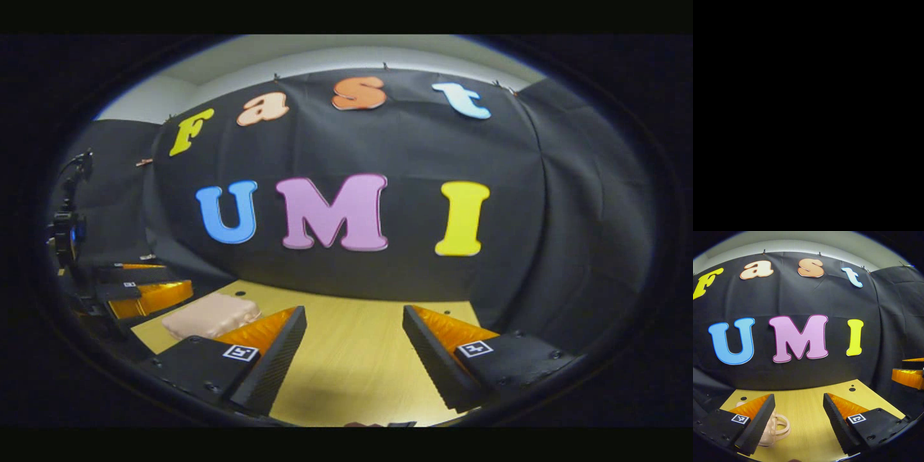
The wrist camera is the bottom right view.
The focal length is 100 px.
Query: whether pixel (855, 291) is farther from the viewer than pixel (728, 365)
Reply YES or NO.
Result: YES
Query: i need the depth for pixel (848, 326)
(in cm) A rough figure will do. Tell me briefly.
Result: I'd estimate 69 cm.
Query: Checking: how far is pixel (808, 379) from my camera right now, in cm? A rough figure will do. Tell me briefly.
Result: Approximately 71 cm.
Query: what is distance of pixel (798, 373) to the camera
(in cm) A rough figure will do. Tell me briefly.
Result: It's roughly 68 cm from the lens.
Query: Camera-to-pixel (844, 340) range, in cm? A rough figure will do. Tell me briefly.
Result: 70 cm.
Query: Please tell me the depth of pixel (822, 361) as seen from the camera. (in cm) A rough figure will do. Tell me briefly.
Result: I'd estimate 70 cm.
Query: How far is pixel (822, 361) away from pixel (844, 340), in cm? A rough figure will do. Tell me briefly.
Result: Somewhere around 23 cm.
